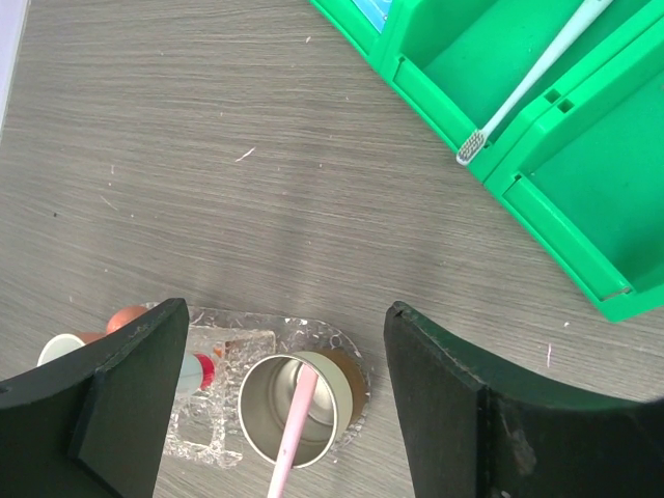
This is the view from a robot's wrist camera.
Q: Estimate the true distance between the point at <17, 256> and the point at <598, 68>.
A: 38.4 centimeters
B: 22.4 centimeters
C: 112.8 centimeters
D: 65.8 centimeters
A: D
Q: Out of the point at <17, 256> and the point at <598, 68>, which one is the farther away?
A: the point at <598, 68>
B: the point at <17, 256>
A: B
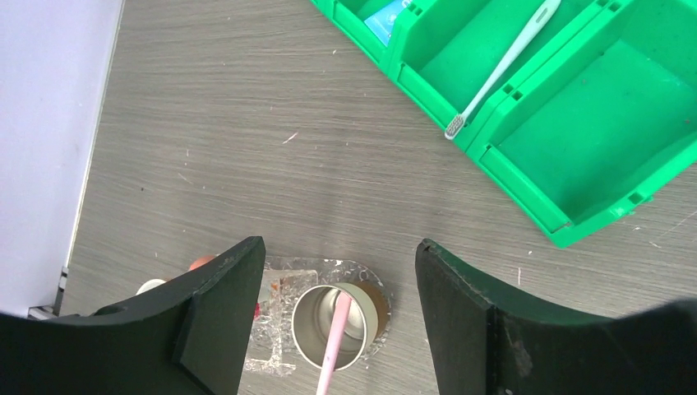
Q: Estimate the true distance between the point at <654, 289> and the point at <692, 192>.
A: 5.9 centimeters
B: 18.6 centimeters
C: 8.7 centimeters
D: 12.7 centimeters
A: C
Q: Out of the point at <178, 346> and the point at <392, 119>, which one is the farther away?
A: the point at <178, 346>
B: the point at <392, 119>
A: B
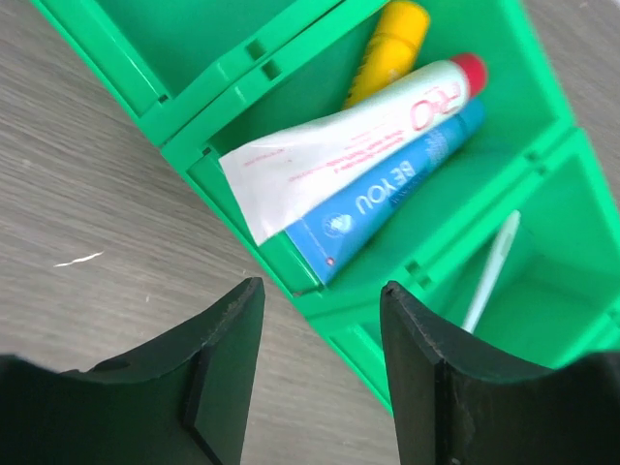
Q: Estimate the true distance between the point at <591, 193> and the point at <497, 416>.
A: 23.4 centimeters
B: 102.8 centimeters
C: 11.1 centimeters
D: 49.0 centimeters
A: A
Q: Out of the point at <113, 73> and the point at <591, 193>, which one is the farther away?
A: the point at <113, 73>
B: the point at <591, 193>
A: B
